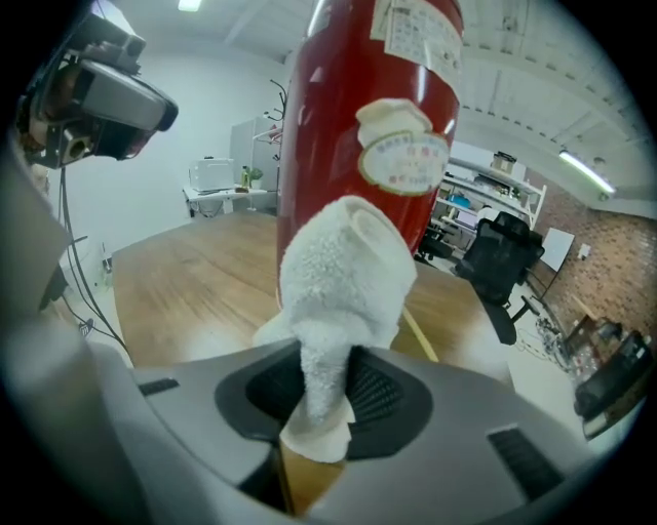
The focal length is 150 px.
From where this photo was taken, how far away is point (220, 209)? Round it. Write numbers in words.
One hundred nineteen centimetres
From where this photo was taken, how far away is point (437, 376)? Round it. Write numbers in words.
Five centimetres
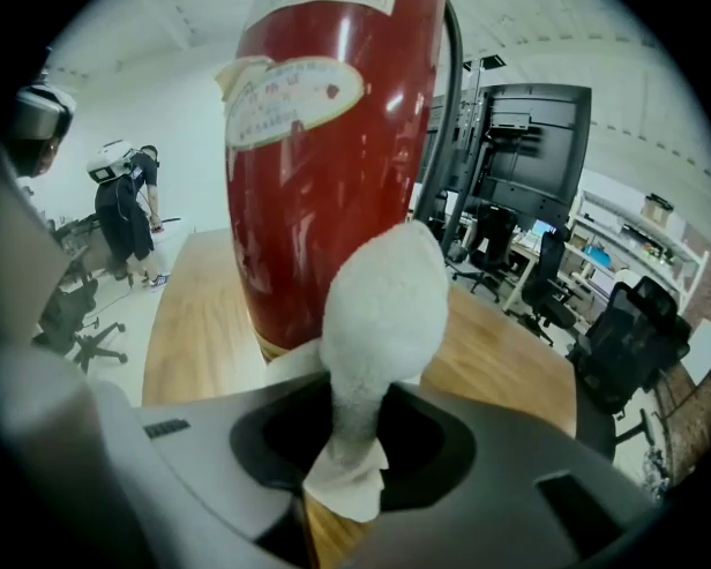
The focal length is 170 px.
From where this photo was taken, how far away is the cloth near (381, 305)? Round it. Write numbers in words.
Seven centimetres
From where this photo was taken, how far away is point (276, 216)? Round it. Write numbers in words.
Seven centimetres
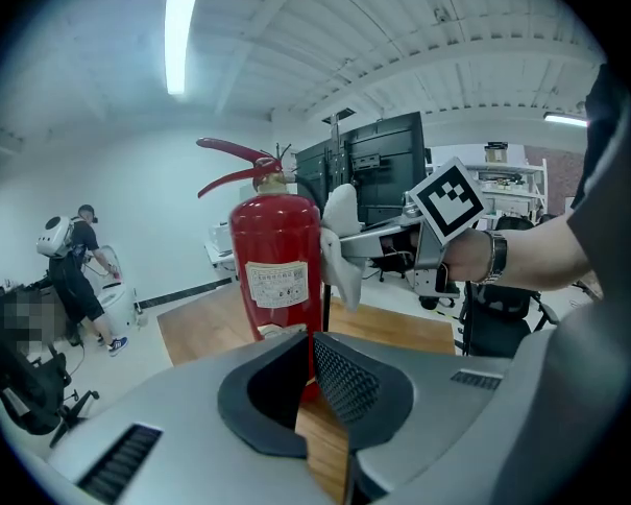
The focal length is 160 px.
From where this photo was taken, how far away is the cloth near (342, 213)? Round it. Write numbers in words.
Twenty-two centimetres
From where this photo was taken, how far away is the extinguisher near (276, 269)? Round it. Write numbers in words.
Seventeen centimetres
